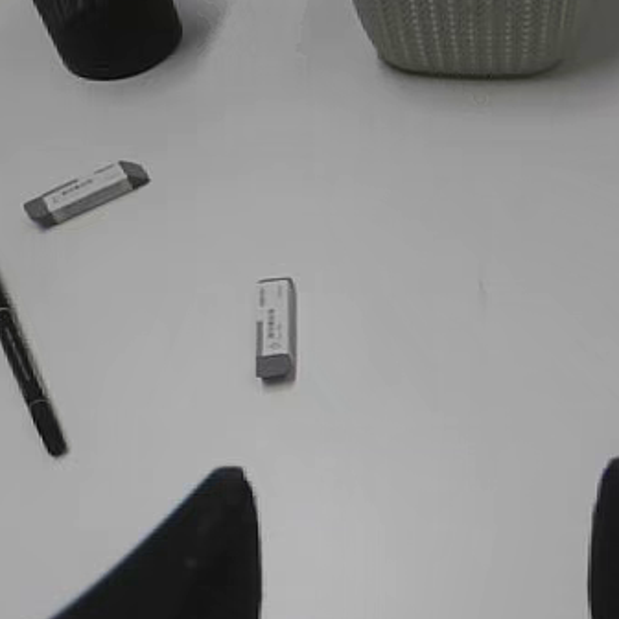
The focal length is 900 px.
**Which direction along each gripper axis, and how far, to get the fingertips on the basket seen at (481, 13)? Use metres. Roughly is fine. Format: JSON Use signs: + is right and up and forward.**
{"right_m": 0.04, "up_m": 0.03, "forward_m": 0.41}

